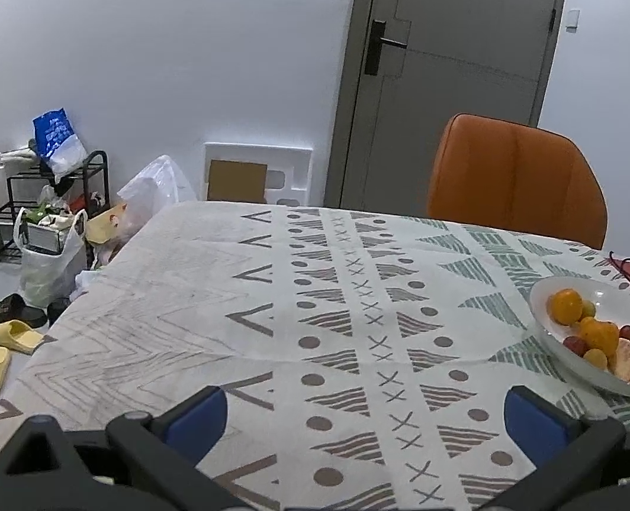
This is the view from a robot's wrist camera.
How far away does point column 466, row 288 sit from the point where this was shot? Report lengths in inches. Round it. Number only. -> 19
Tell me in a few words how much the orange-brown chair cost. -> Can't tell from the photo.
Please report the distance between the lens and the grey door near column 468, row 39. Report lengths in inches. Round it. Number only. -> 64
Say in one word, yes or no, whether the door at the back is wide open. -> No
I want to know how far point column 333, row 50 is from the camera. Report lengths in inches. Round it. Number only. -> 66
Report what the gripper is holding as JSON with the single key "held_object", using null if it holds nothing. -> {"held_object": null}
